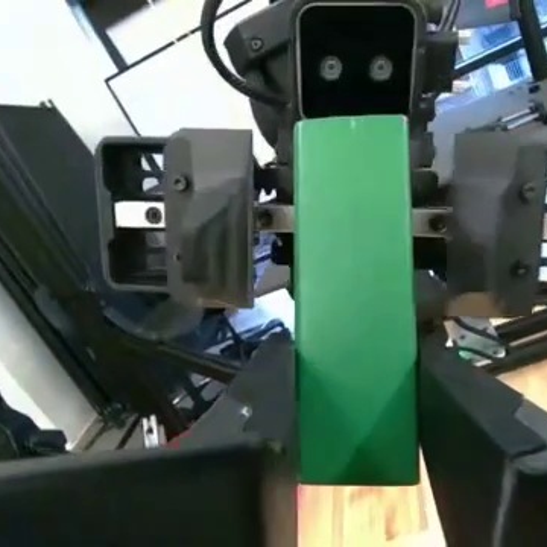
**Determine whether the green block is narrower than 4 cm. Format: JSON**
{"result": true}

